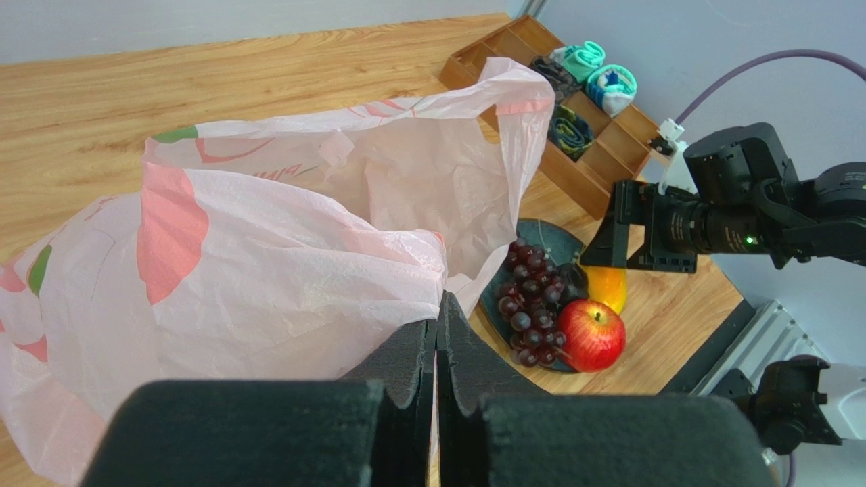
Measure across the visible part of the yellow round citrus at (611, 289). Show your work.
Real size ≈ 5.0 cm
Edges: (587, 289), (626, 290)
Size in pixels = √((626 - 587)² + (290 - 289)²) = 39 px
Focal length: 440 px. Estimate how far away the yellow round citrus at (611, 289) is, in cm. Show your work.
Distance = focal length · real size / size in pixels = 440 · 5.0 / 39 = 56.4 cm
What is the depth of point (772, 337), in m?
0.715
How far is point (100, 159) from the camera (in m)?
0.456
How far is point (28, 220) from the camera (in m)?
0.405
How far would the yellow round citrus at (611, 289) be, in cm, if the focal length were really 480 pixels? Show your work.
Distance = focal length · real size / size in pixels = 480 · 5.0 / 39 = 61.5 cm
